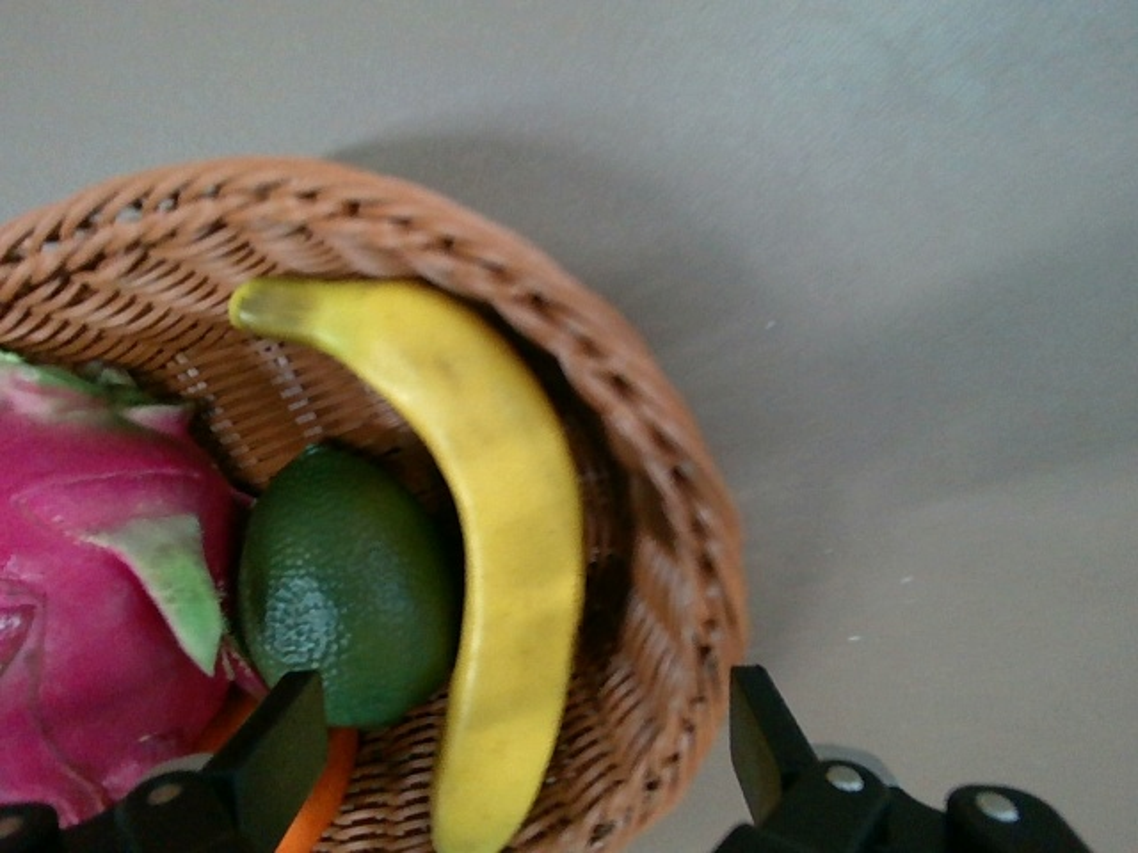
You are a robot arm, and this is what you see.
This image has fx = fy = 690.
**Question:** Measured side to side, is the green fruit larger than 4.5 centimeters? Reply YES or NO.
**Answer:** YES.

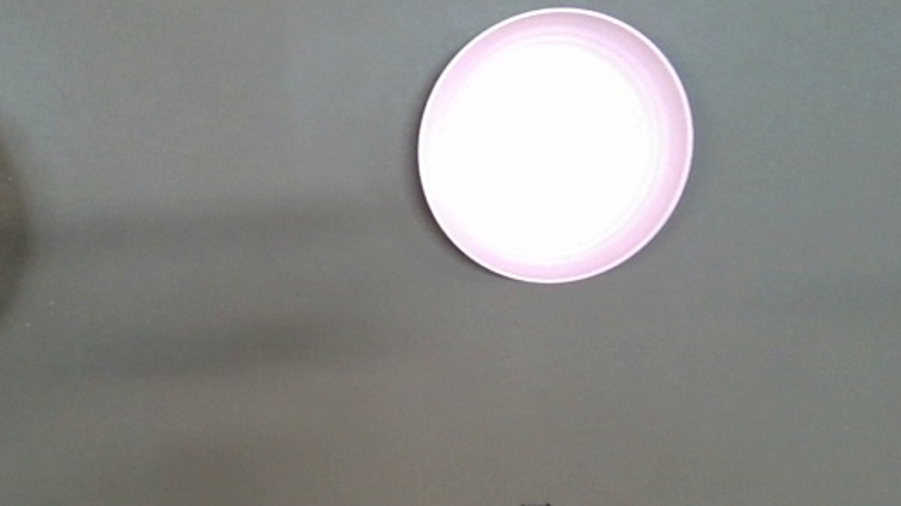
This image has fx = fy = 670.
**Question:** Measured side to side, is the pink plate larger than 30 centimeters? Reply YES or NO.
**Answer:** NO.

